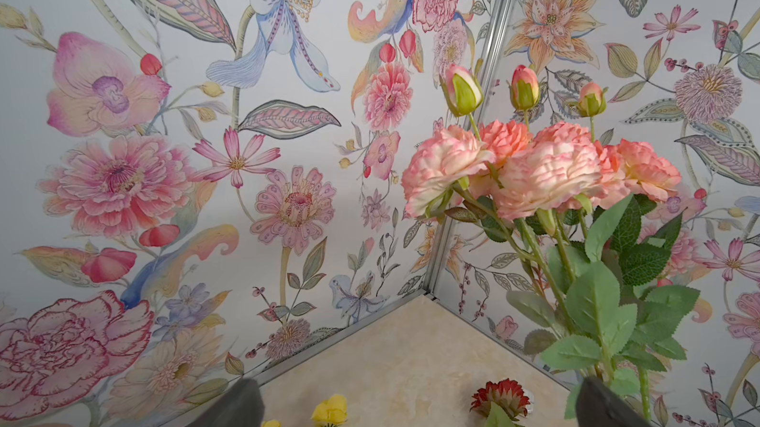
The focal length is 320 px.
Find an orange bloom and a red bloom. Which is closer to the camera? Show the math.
Orange bloom: pixel (554, 25), depth ≈ 73.3 cm
Red bloom: pixel (506, 394), depth ≈ 57.2 cm
Compare the depths: 57.2 < 73.3
Closer to the camera: red bloom
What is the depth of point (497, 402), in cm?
56.7
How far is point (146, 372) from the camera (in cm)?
42.7
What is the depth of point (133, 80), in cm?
32.1
